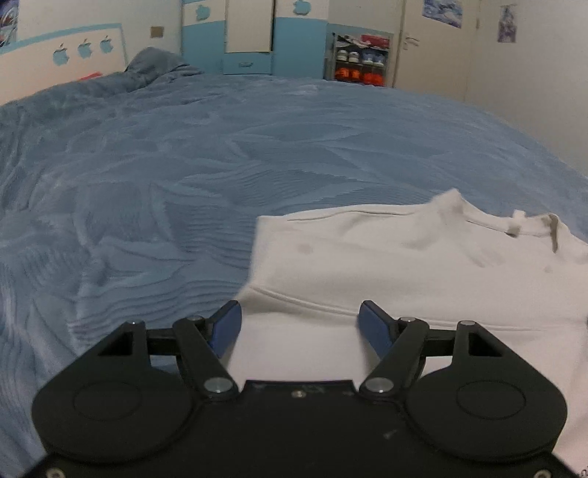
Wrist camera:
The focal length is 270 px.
Given 30 centimetres, is the surface at (271, 263) nearer the camera than that? Answer: Yes
Please compare the surface at (334, 187) and the surface at (137, 160) and say which is nearer to the camera. Answer: surface at (334, 187)
Which of the two, the surface at (377, 84) or the surface at (393, 175), is further from the camera? Answer: surface at (377, 84)
what is distance between the surface at (334, 187) and the surface at (377, 84)
Use cm. A rough figure will do. Answer: 224
Say which is more distant from the camera: the surface at (489, 178) or the surface at (138, 107). Answer: surface at (138, 107)
What's the spatial distance between the surface at (489, 178) and the surface at (271, 263) in cm? A rough figure will do. Answer: 37
How much distance lies between the surface at (138, 107) and the surface at (393, 175), point to point in cm? A rough figure will do. Answer: 70
